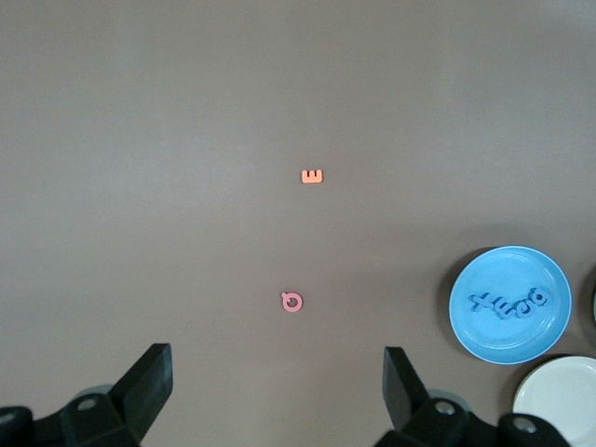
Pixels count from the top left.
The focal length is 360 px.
Operator: which way does the round blue plate seen at (465,321) move in the image to get to the beige plate seen at (560,395), up or down?
[a] down
[b] up
Robot: [a]
Operator: Does the round blue plate seen at (465,321) have a width larger than 5 in?
[a] Yes
[b] No
Robot: [a]
Operator: The round blue plate seen at (465,321): which way does the beige plate seen at (560,395) have to move to get there, right or left?
[a] right
[b] left
Robot: [b]
